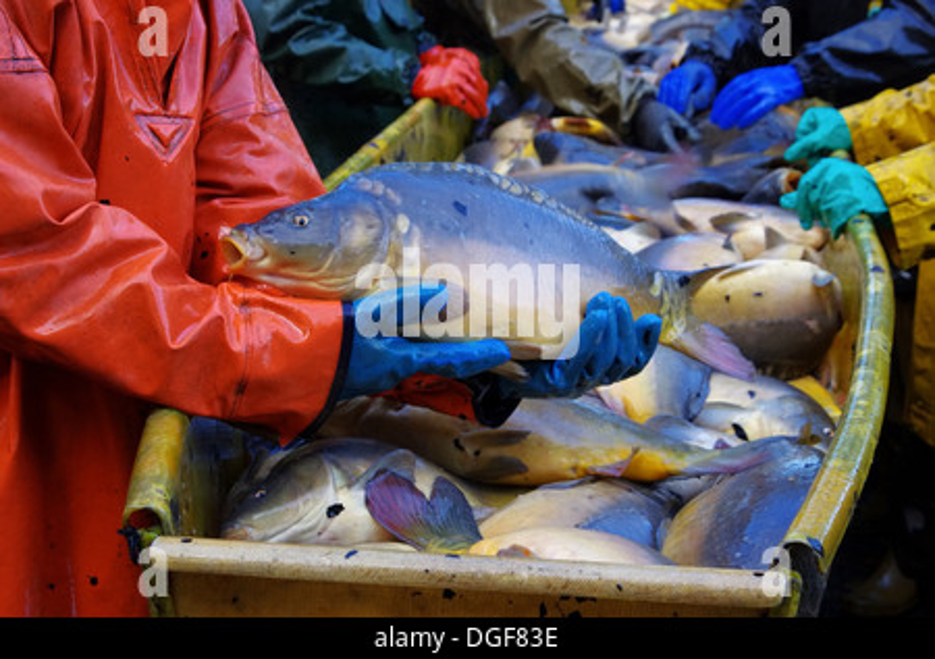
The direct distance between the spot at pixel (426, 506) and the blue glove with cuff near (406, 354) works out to 0.18 meters.
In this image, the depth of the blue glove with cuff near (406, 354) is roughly 1.52 meters.
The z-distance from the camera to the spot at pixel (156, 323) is 1.40 meters.
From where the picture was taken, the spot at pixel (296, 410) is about 1.48 meters away.
